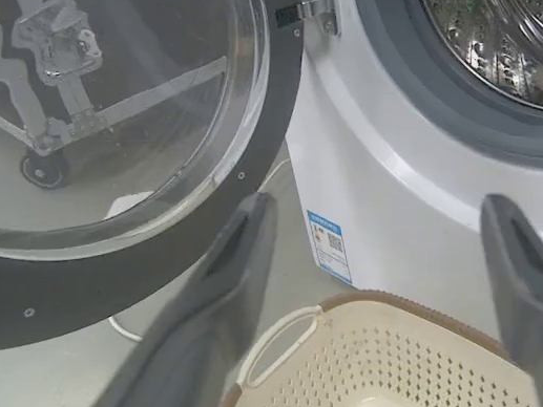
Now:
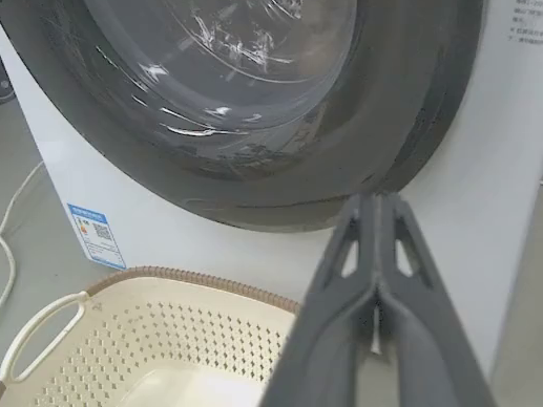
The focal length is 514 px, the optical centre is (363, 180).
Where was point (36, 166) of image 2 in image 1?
[282, 161]
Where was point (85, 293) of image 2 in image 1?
[320, 307]
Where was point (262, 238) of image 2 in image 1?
hidden
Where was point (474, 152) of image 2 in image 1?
out of view
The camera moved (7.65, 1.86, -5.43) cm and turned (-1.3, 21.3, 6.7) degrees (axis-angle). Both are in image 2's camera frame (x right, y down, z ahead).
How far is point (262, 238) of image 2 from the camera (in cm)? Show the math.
Match in image 1: hidden, so can't triangulate
Estimated depth ≈ 59.7 cm
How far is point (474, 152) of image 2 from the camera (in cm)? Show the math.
Match in image 1: out of view, so can't triangulate
Estimated depth ≈ 43.1 cm
